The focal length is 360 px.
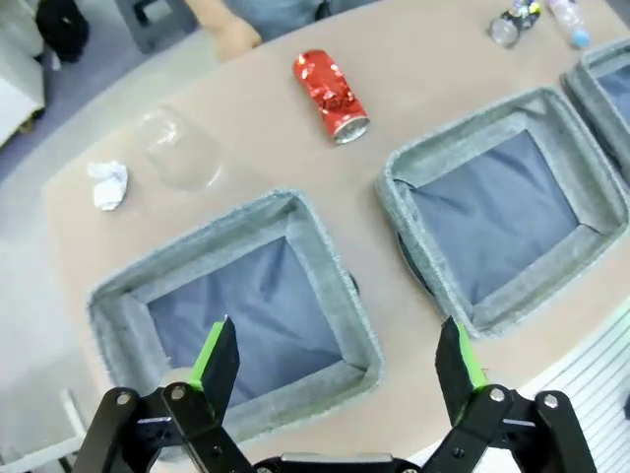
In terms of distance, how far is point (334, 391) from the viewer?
37.2cm

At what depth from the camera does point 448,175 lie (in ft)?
1.39

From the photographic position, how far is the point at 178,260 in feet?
1.30

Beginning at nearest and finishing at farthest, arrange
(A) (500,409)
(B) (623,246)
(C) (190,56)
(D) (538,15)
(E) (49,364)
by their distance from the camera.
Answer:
1. (A) (500,409)
2. (B) (623,246)
3. (D) (538,15)
4. (E) (49,364)
5. (C) (190,56)

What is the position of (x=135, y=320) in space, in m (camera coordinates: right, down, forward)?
(-0.237, 0.101, 0.410)

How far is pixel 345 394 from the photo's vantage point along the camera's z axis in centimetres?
34.5

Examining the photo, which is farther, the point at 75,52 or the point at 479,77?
the point at 75,52

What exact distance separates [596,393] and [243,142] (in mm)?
760

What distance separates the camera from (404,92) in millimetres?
455

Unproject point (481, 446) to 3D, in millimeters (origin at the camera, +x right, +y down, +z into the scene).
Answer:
(39, 50, 71)

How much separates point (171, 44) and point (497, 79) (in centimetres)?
181.8

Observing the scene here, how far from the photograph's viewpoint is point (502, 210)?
1.356 feet

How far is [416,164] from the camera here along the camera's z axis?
42.1cm

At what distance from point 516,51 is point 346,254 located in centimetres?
43.3

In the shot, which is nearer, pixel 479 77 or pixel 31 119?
pixel 479 77

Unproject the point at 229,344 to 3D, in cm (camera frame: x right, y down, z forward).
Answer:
(-3.5, 3.9, 13.1)

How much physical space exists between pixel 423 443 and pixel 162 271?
0.38 m

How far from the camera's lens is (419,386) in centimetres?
39.0

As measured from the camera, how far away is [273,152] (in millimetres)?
451

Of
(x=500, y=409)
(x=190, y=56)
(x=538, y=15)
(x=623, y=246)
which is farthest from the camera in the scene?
(x=190, y=56)

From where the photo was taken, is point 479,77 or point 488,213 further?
point 479,77

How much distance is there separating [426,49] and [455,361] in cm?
49.4

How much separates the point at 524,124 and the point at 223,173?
419 millimetres
